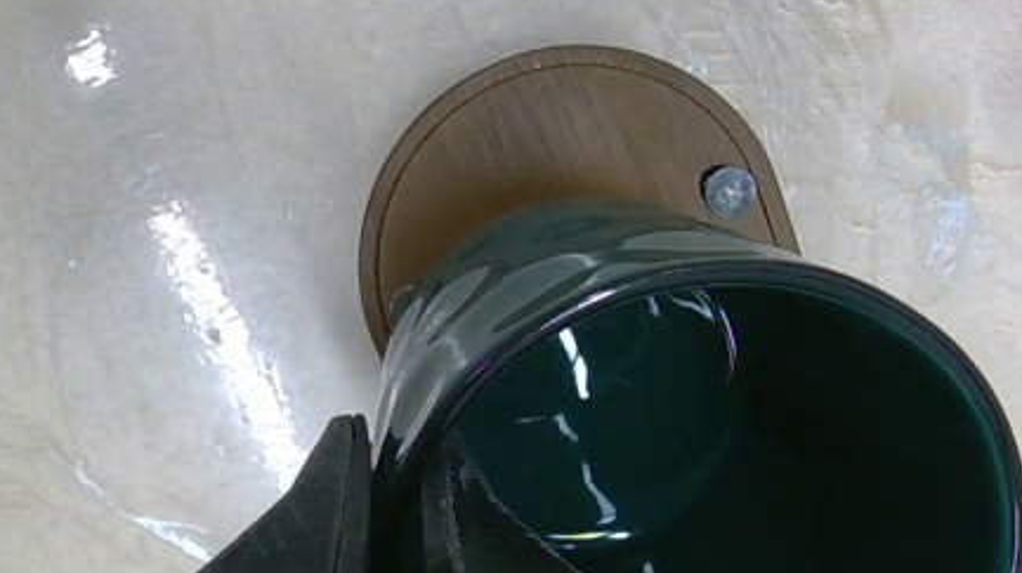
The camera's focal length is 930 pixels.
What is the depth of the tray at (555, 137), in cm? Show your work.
Actual size ≈ 9.1 cm
Opposite edges: (361, 226), (751, 129)
Size in the image = sqrt((751 - 361)^2 + (226 - 129)^2) = 402 px
Distance = focal length * actual size / size in the image = 930 * 9.1 / 402 = 21.1 cm
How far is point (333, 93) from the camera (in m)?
0.23
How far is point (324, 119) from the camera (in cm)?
23.4
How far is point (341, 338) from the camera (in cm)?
24.8
